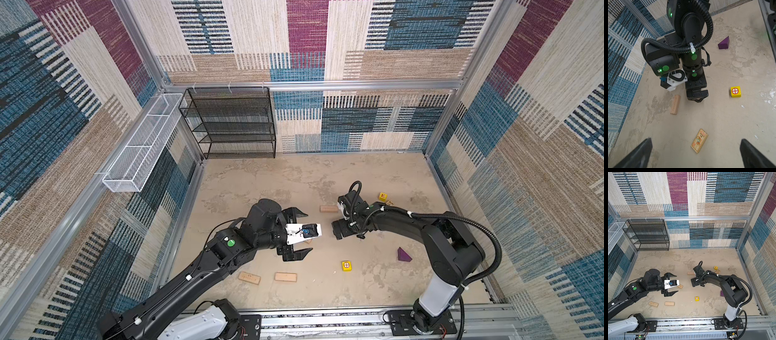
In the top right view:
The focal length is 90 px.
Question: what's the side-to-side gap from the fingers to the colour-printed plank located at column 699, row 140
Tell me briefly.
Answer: Estimate: 0.014 meters right.

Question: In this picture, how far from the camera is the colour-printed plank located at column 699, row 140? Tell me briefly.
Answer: The camera is 0.299 meters from the colour-printed plank located at column 699, row 140.

